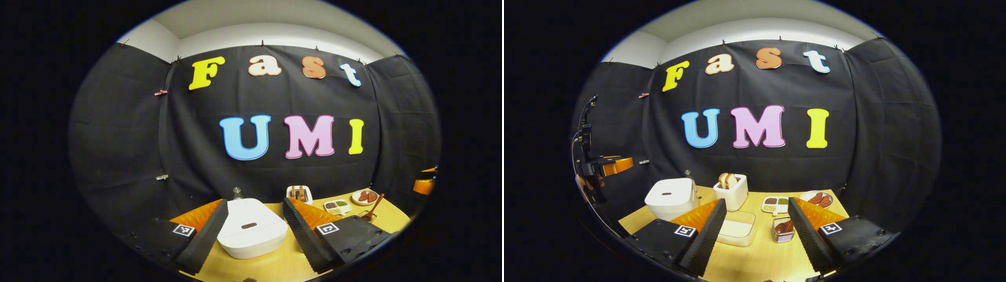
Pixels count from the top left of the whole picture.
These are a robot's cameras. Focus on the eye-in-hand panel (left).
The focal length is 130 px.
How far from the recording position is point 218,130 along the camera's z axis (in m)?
0.803

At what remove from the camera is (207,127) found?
0.809 m

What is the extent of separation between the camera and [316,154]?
726 mm

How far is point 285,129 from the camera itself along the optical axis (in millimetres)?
744

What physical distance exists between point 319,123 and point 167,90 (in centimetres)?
119.6

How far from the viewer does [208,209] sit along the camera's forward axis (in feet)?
0.357

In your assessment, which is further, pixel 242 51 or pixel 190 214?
pixel 242 51

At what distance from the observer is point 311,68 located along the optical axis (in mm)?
653

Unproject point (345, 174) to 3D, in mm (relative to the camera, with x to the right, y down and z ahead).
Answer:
(667, 246, 685)

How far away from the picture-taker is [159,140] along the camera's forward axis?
2.501ft

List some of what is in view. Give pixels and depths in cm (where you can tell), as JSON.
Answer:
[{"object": "white rice cooker", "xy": [251, 230], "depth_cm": 29.6}, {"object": "small glass bottle", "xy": [237, 192]}]

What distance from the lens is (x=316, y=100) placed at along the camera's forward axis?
26.45 inches

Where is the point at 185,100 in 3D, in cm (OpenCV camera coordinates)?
(-49.7, -36.3, 79.9)

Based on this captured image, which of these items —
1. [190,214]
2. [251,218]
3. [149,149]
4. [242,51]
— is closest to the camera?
[190,214]

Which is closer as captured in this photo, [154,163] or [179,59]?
[154,163]

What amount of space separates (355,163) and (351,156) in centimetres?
8.9

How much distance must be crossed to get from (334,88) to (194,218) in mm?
964

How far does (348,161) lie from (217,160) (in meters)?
0.917
